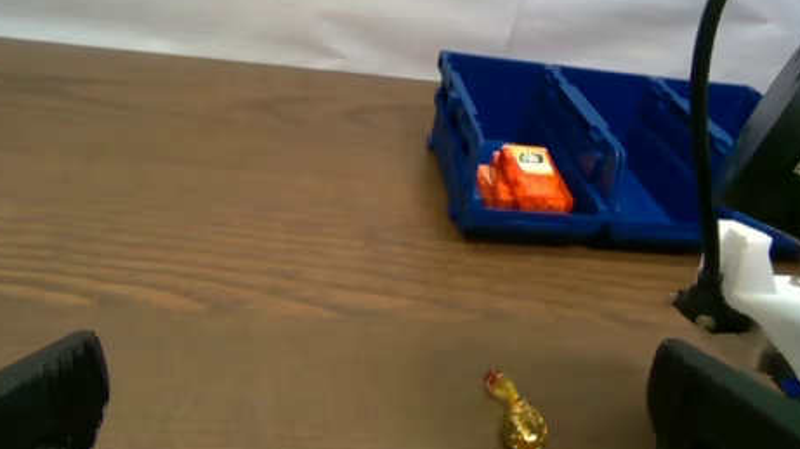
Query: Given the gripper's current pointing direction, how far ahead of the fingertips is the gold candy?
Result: about 11.9 cm
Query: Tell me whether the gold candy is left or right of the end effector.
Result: right
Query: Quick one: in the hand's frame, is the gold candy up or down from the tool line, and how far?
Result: 15.7 cm down
